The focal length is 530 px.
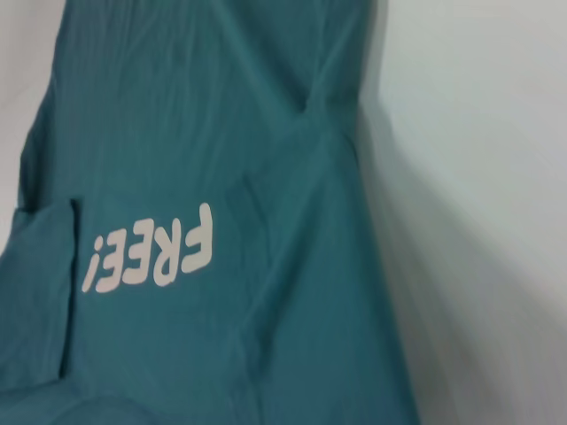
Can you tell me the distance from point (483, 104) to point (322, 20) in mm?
141

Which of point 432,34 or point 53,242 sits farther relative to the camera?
point 53,242

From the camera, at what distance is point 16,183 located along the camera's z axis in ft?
2.34

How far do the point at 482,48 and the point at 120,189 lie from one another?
13.78 inches

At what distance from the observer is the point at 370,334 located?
0.26 metres

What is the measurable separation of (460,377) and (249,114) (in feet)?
0.78

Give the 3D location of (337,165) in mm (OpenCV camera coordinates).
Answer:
(28, -28, 307)

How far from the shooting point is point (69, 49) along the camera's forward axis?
696 mm

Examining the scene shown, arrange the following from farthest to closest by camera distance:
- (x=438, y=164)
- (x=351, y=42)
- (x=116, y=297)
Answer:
(x=116, y=297), (x=351, y=42), (x=438, y=164)

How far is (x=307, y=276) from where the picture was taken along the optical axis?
30.0 cm

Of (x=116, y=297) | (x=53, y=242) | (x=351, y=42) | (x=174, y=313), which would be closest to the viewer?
(x=351, y=42)

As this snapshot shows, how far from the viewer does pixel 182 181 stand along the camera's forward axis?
433 mm

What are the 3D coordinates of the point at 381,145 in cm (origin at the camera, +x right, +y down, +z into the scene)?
(5.2, -3.9, 30.2)

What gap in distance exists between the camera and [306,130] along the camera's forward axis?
1.116 feet

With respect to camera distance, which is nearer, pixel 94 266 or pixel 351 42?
pixel 351 42

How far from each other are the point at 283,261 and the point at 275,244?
0.03 metres

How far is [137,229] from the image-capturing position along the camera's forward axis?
46.0 cm

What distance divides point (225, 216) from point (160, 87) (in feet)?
0.61

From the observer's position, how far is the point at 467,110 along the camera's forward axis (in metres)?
0.27

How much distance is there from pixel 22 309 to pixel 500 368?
0.51 metres

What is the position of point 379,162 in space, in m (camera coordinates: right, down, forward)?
(0.051, -0.029, 0.300)

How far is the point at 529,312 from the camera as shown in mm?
225

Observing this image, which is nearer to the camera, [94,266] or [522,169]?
[522,169]
